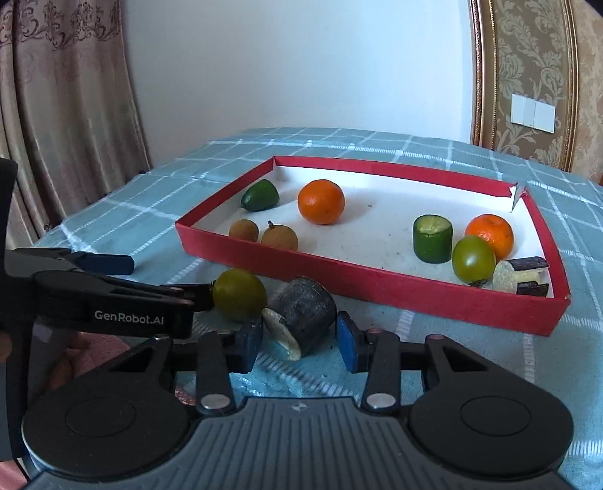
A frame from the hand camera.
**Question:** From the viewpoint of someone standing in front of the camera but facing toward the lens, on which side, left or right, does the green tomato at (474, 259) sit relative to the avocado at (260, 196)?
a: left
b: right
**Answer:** a

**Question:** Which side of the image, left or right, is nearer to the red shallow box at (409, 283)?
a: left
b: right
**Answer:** b

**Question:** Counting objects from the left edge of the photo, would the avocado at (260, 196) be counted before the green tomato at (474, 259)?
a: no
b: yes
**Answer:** b

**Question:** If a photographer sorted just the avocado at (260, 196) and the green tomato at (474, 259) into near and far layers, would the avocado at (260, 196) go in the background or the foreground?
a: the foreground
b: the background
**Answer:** b

